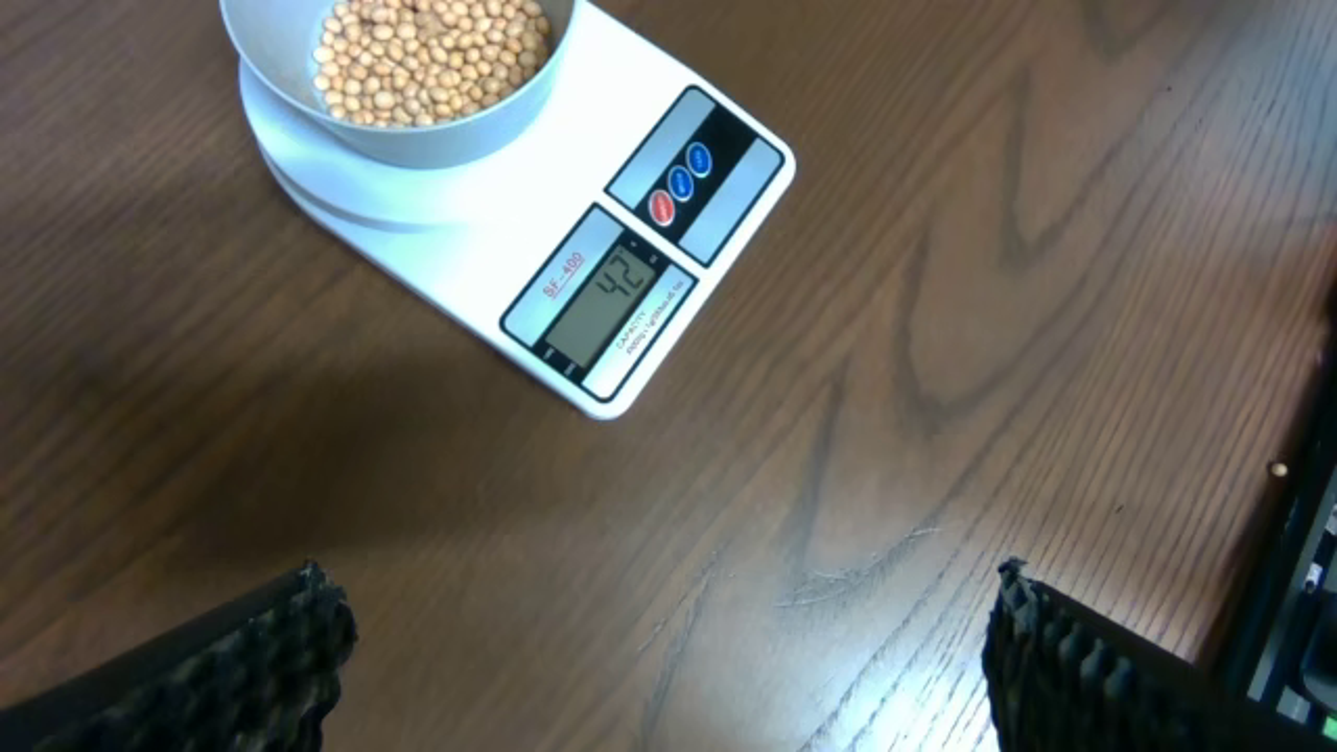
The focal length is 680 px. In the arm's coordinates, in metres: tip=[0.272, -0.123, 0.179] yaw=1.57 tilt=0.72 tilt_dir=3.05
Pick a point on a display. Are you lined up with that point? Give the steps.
Display: pixel (619, 283)
Where the gripper would land if it went straight down: (631, 577)
Error right in the picture: about -0.009 m
Error up in the picture: about 0.118 m
Picture right, in the arm's axes = (cos(yaw), sin(yaw)) = (cos(1.57), sin(1.57)) = (0.001, 1.000)
Picture up, in the arm's axes = (-sin(yaw), cos(yaw)) = (-1.000, 0.001)
Move = error right * picture right + error up * picture up = -0.009 * (0.001, 1.000) + 0.118 * (-1.000, 0.001) = (-0.118, -0.009) m
New position = tip + move = (0.272, -0.123) + (-0.118, -0.009) = (0.154, -0.132) m
Length of the move = sqrt((-0.118)^2 + (-0.009)^2) = 0.118 m
Lined up (within 0.02 m)? 0.118 >= 0.02, so no
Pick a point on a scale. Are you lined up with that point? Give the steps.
Scale: pixel (569, 241)
Where the gripper would land if it went straight down: (631, 577)
Error right in the picture: about -0.030 m
Error up in the picture: about 0.134 m
Picture right, in the arm's axes = (cos(yaw), sin(yaw)) = (cos(1.57), sin(1.57)) = (0.001, 1.000)
Picture up, in the arm's axes = (-sin(yaw), cos(yaw)) = (-1.000, 0.001)
Move = error right * picture right + error up * picture up = -0.030 * (0.001, 1.000) + 0.134 * (-1.000, 0.001) = (-0.134, -0.030) m
New position = tip + move = (0.272, -0.123) + (-0.134, -0.030) = (0.138, -0.153) m
Length of the move = sqrt((-0.134)^2 + (-0.030)^2) = 0.137 m
Lined up (within 0.02 m)? 0.137 >= 0.02, so no
